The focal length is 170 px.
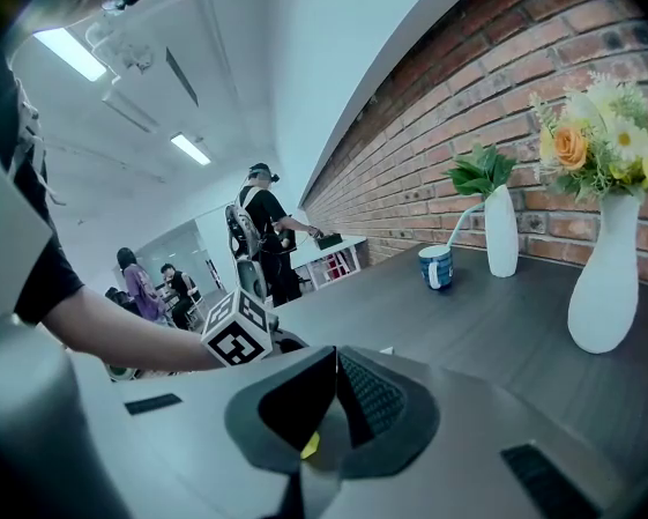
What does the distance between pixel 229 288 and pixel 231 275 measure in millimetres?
353

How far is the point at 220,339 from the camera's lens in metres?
0.171

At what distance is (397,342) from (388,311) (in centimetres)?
10.3

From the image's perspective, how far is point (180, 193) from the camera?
3.574m

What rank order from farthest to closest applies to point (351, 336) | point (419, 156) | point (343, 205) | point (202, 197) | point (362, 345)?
point (202, 197) → point (343, 205) → point (419, 156) → point (351, 336) → point (362, 345)

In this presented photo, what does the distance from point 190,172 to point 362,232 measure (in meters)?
4.650

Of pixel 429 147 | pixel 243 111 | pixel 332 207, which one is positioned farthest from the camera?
pixel 243 111

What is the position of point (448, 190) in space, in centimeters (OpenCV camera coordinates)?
(42.7, -24.3, 49.2)

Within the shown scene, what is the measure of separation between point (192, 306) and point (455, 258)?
157.44 inches

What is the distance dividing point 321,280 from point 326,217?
48.20 inches

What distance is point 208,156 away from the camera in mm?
2921

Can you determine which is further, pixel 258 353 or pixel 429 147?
pixel 429 147

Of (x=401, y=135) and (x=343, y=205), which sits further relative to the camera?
(x=343, y=205)

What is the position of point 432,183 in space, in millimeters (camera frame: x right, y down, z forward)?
(400, -288, 548)

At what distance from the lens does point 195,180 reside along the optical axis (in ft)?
11.847

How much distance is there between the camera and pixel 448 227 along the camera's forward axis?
0.554m

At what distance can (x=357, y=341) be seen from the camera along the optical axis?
327 millimetres

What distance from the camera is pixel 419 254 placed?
0.378m

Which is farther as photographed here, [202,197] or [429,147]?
[202,197]

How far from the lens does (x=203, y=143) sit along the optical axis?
264.6 cm

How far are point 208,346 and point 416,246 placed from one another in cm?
77.6

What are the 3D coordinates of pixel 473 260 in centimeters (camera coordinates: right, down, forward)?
(44.1, 0.2, 41.4)

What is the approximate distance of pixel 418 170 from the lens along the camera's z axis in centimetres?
58.6
